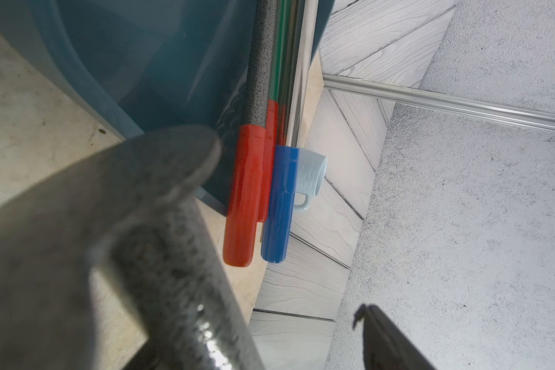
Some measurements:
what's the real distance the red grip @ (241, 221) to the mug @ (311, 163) 36.2 centimeters
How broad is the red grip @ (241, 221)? 2.3 centimeters
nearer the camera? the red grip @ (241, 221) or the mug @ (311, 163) the red grip
